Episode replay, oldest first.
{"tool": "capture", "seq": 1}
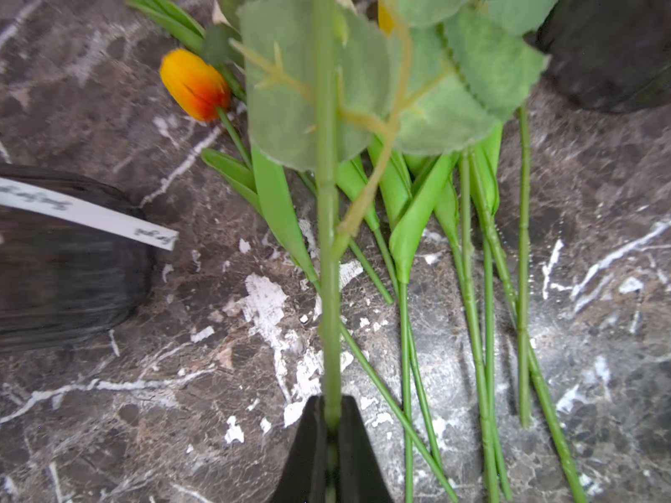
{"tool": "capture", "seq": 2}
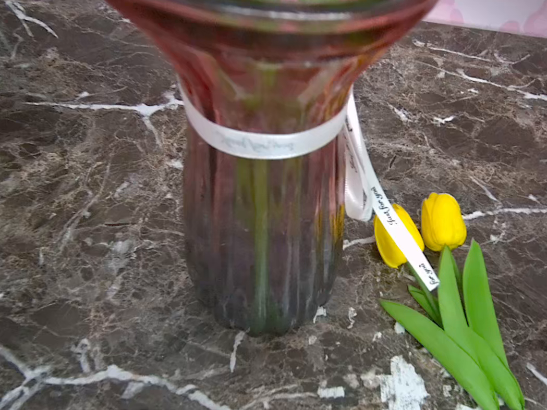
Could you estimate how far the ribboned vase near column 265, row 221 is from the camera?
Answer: 14.7 cm
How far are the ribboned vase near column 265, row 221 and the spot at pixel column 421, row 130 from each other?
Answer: 27.5 cm
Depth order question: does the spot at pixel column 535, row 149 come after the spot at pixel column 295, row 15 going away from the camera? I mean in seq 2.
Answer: Yes
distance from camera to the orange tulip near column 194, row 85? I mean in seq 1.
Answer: 17.7 cm
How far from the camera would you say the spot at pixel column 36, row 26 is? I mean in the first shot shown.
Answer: 21.6 cm
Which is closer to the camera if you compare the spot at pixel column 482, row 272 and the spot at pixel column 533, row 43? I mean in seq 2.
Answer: The spot at pixel column 482, row 272
